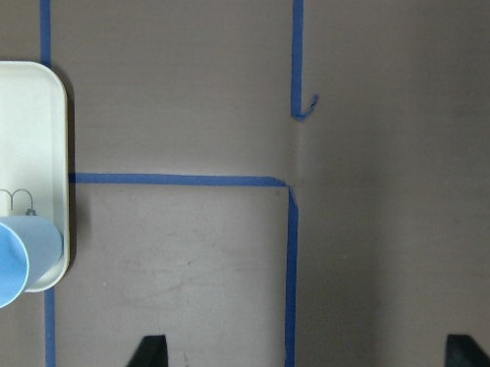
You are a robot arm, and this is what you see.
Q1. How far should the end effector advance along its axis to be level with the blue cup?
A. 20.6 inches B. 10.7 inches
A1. B

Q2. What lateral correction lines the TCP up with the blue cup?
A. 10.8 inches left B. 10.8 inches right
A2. A

